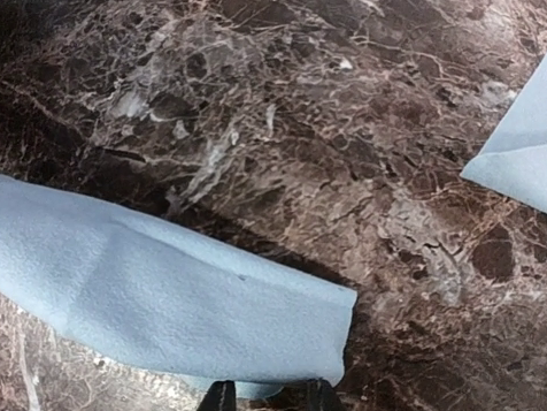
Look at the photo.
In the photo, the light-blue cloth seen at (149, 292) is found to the left of the gripper.
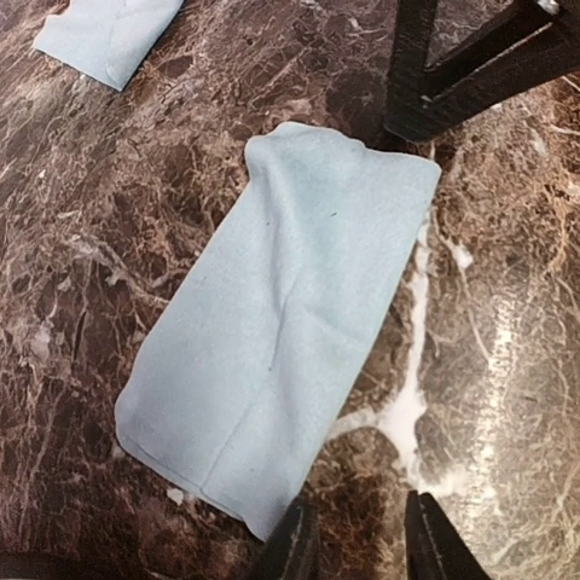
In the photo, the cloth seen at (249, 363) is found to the left of the gripper.
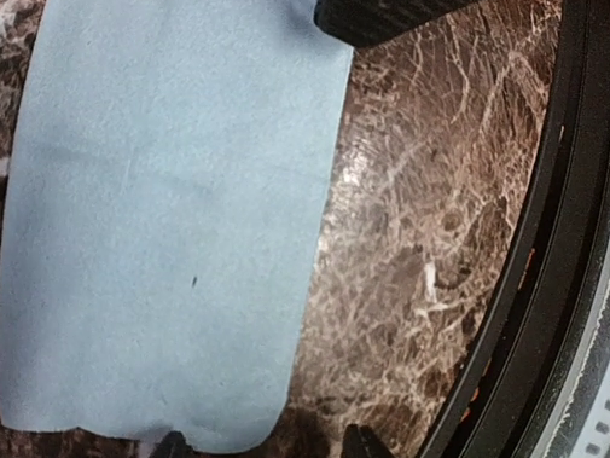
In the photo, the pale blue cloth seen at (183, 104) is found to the left of the gripper.
